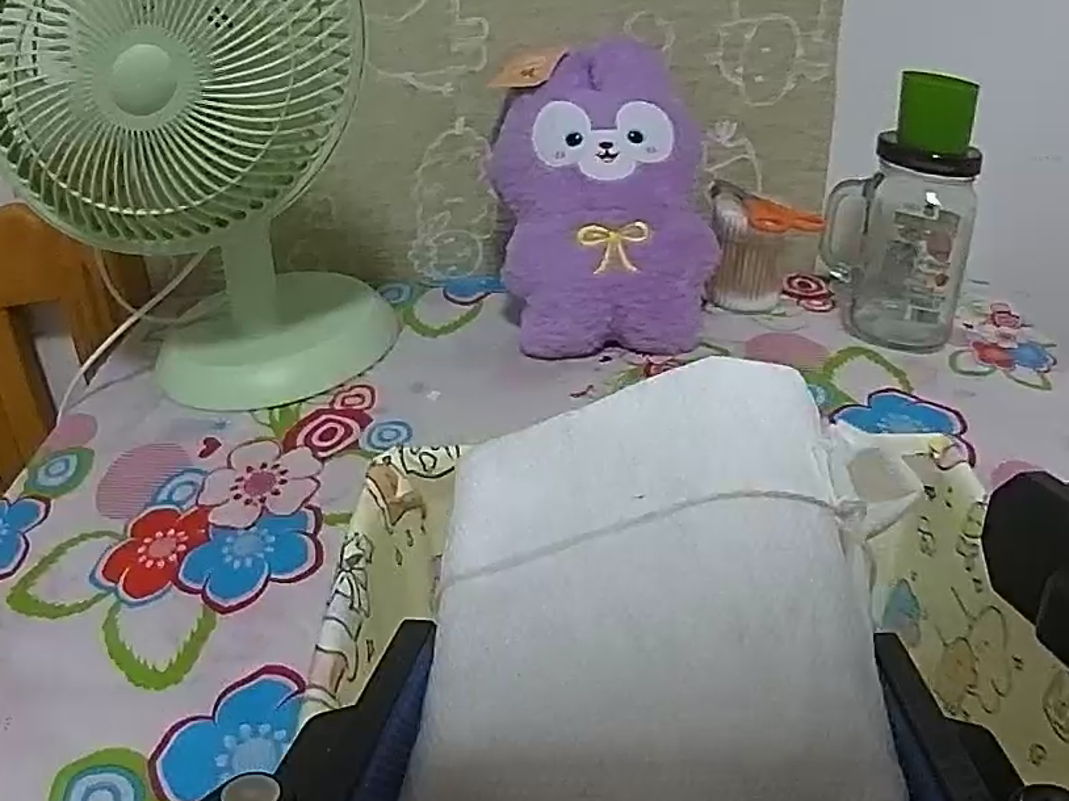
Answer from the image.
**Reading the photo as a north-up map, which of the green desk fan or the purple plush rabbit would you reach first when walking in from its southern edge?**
The purple plush rabbit.

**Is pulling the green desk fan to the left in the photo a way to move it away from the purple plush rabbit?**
Yes.

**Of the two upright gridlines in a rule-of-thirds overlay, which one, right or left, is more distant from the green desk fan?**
Right.

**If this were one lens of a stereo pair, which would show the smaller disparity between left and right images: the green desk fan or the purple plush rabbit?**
The purple plush rabbit.

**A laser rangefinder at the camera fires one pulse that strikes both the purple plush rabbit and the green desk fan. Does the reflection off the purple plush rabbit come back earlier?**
No.

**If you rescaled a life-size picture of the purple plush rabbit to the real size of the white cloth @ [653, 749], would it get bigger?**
No.

